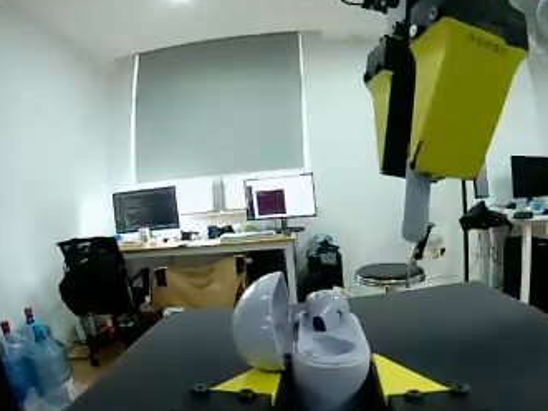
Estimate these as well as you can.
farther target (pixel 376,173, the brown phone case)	No brown phone case in view.
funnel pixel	Not in frame.
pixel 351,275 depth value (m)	2.8
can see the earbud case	Yes.
